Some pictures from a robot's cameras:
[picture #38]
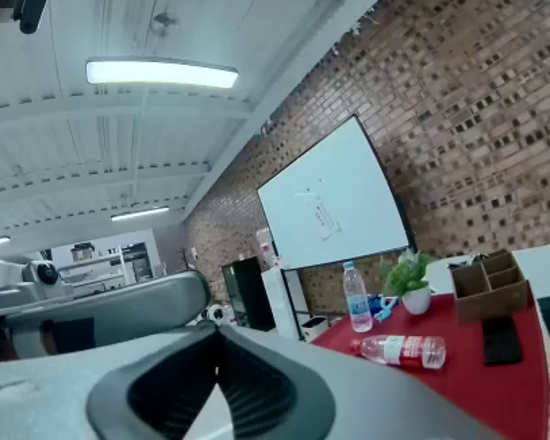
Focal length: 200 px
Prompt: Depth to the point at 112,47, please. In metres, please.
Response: The depth is 1.0 m.

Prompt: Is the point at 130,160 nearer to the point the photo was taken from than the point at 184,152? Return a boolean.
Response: True

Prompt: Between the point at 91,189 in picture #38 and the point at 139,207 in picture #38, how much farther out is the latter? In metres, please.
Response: 1.2 m, approximately.

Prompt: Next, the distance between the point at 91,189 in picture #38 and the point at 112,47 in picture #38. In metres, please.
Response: I'd say 2.6 m.

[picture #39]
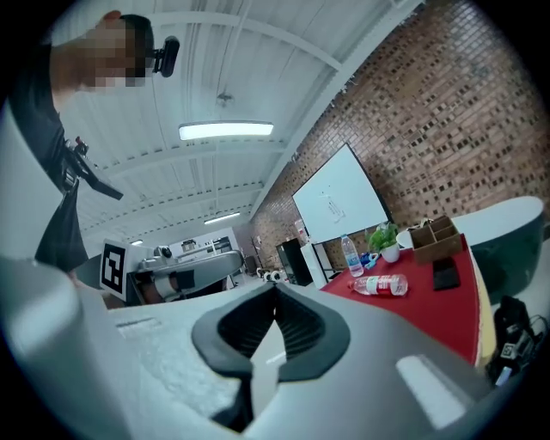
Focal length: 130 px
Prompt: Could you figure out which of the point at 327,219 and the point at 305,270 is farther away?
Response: The point at 305,270, by depth.

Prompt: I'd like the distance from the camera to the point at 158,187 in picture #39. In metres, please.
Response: 2.2 m from the camera.

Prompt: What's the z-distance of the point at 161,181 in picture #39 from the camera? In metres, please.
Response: 2.0 m or so.

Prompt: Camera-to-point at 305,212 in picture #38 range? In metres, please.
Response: Close to 1.8 m.

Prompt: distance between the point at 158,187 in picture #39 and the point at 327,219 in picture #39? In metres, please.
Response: Approximately 3.3 m.

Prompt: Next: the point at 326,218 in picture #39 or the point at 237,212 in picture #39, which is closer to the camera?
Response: Should be the point at 326,218 in picture #39.

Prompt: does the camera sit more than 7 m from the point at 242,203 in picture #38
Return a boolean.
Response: False

